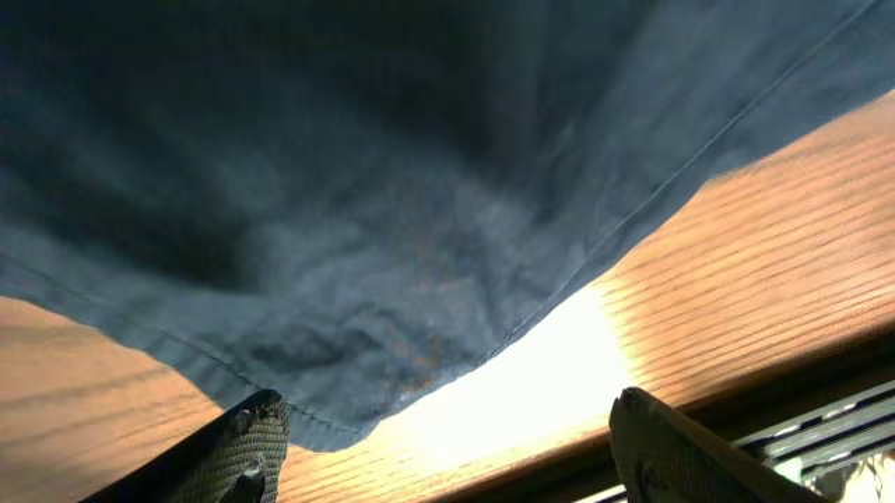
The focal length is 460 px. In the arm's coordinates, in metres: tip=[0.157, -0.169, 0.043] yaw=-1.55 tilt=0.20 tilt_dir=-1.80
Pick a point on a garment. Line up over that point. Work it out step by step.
Garment: at (325, 182)
Where the gripper would land: (415, 279)
Offset right in the image ≈ -0.023 m
Offset up in the image ≈ 0.032 m
Image right, in the arm's axes = (cos(yaw), sin(yaw)) = (cos(-1.55), sin(-1.55)) = (0.021, -1.000)
Image up, in the arm's axes = (-sin(yaw), cos(yaw)) = (1.000, 0.021)
Move = offset right * image right + offset up * image up = -0.023 * (0.021, -1.000) + 0.032 * (1.000, 0.021) = (0.032, 0.024) m
Target = tip + move = (0.157, -0.169) + (0.032, 0.024) = (0.189, -0.145) m
Length of the move = sqrt(0.032^2 + 0.024^2) = 0.040 m
Lined up to begin with (within 0.02 m)? 0.040 >= 0.02, so no
